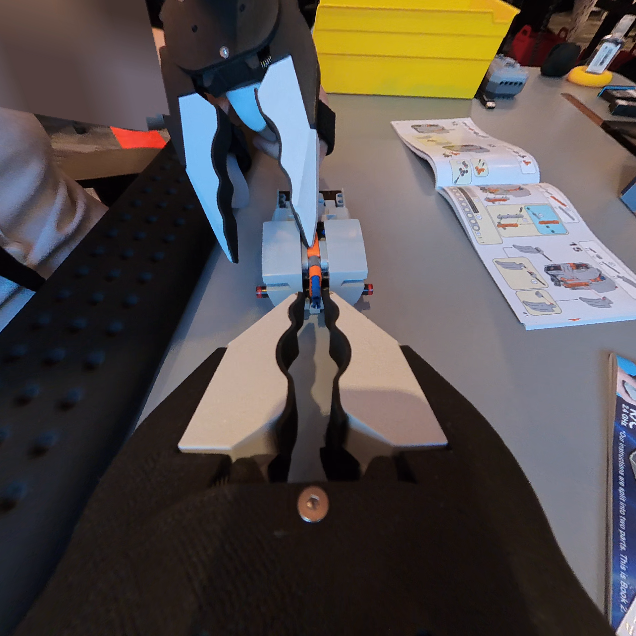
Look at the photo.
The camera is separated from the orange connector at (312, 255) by 17 cm.
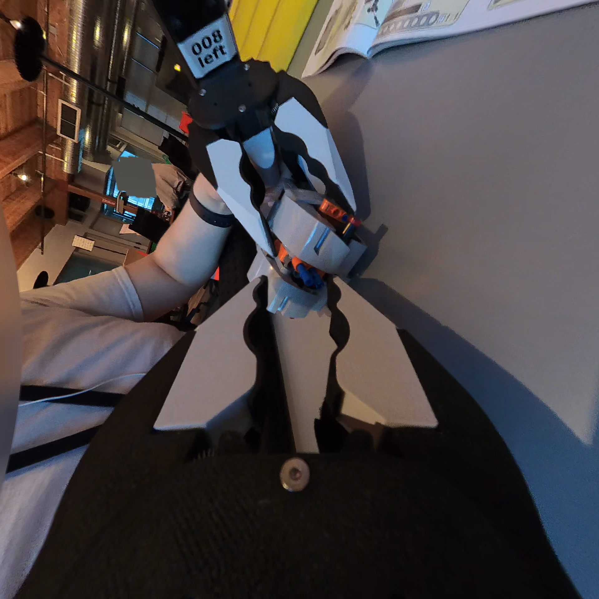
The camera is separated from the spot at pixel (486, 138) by 12 cm.
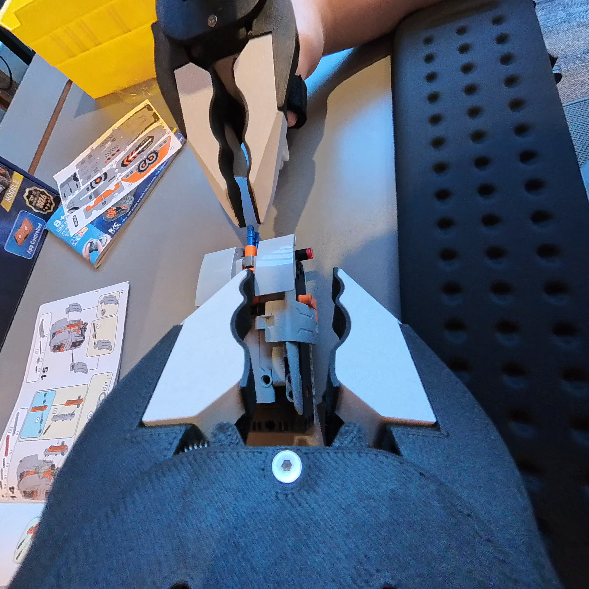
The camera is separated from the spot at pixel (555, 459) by 11 cm.
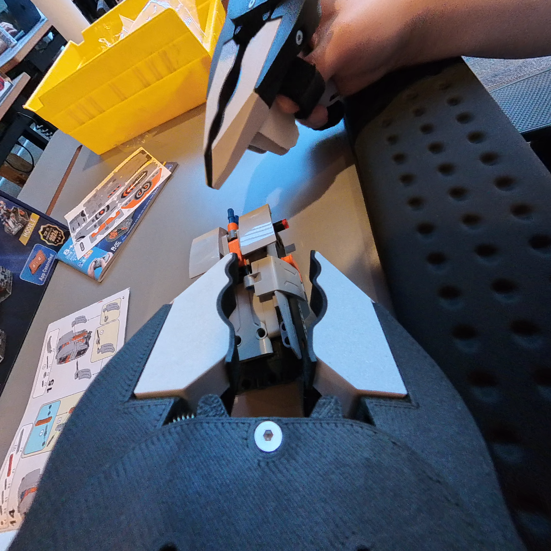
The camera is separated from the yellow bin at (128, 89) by 34 cm.
